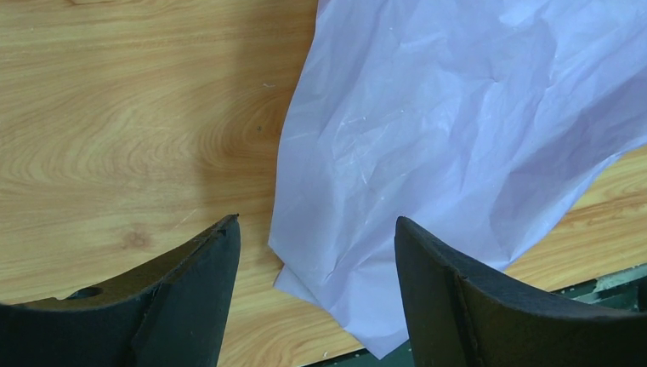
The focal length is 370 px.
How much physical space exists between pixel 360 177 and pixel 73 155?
164mm

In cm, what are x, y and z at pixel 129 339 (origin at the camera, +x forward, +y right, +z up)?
(6.1, -3.3, -2.6)

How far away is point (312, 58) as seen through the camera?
0.512 feet

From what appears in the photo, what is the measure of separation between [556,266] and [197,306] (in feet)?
1.065

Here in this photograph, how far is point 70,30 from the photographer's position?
19.9 centimetres

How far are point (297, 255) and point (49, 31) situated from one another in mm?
183

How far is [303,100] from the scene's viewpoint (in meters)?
0.166

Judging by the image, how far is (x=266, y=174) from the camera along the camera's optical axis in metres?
0.240

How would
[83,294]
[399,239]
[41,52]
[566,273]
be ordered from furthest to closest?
[566,273] → [41,52] → [399,239] → [83,294]

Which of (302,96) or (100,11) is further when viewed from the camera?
(100,11)

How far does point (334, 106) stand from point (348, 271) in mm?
93

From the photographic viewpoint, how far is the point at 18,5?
7.54 inches

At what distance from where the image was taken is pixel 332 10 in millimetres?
152

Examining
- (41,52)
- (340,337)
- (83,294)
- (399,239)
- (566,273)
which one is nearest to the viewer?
(83,294)

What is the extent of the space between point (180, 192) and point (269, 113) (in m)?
0.074

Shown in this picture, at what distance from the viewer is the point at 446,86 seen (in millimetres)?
198

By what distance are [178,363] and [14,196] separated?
0.188 meters

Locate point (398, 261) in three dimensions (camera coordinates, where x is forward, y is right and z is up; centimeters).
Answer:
(14.2, 2.9, -3.0)

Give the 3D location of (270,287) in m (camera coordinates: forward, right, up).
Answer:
(0.251, -0.036, -0.071)

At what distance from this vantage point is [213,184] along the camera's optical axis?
232 millimetres

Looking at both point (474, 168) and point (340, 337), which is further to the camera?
point (340, 337)

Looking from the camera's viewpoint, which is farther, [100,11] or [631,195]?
[631,195]

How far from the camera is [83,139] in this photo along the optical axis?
0.208 metres
